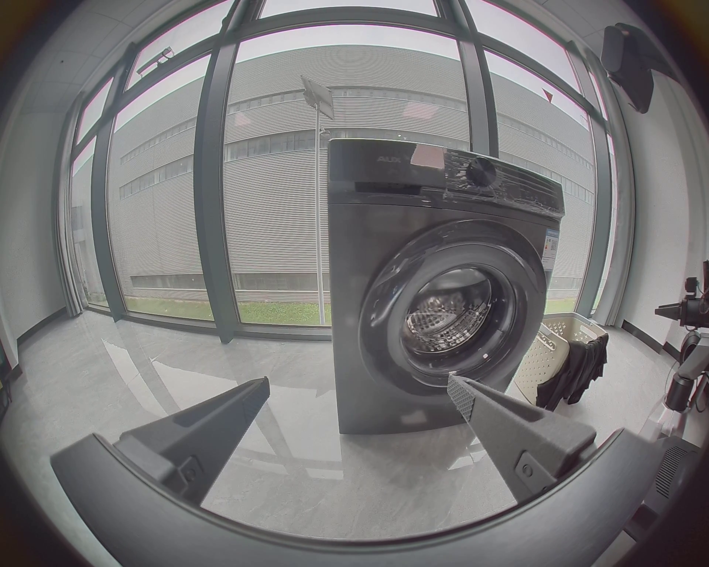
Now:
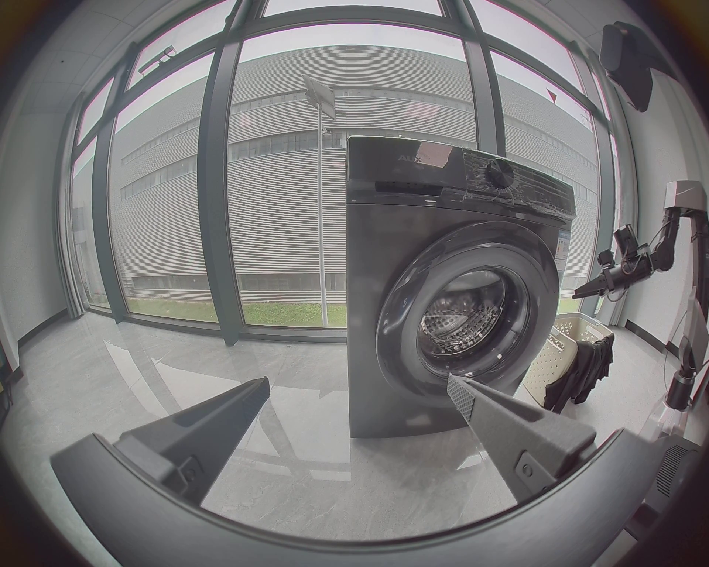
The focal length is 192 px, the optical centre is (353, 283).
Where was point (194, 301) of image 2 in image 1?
[192, 300]
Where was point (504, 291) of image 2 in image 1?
[490, 289]
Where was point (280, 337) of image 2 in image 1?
[275, 335]
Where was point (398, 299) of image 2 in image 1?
[380, 297]
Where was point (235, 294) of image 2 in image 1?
[231, 293]
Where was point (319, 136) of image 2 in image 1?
[317, 135]
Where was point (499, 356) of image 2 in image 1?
[484, 355]
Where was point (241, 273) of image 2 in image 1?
[238, 272]
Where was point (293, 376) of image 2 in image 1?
[286, 373]
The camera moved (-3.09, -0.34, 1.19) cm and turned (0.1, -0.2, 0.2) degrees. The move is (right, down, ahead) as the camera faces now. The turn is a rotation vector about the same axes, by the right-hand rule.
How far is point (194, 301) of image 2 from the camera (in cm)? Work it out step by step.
Same point in image 1: (192, 300)
Lens distortion: too large to triangulate
Depth: about 111.2 cm
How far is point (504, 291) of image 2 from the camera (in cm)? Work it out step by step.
Same point in image 1: (490, 289)
Lens distortion: too large to triangulate
Depth: about 40.9 cm
